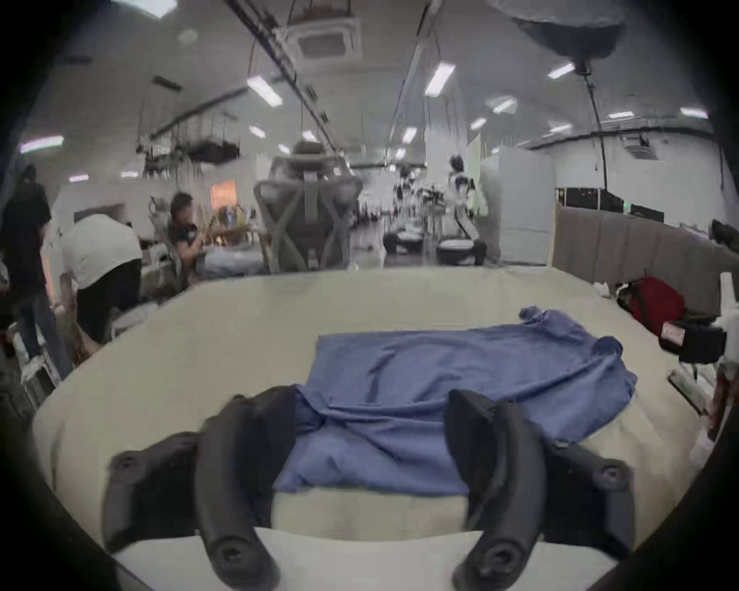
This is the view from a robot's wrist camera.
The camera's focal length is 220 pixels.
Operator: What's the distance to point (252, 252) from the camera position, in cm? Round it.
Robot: 149 cm
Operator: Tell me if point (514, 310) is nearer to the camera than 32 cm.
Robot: no
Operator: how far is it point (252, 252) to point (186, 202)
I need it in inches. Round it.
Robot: 26 in
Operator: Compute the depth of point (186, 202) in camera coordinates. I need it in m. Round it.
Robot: 1.11 m
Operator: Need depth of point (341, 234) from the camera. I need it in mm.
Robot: 1164 mm
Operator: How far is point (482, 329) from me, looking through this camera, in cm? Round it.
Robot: 45 cm
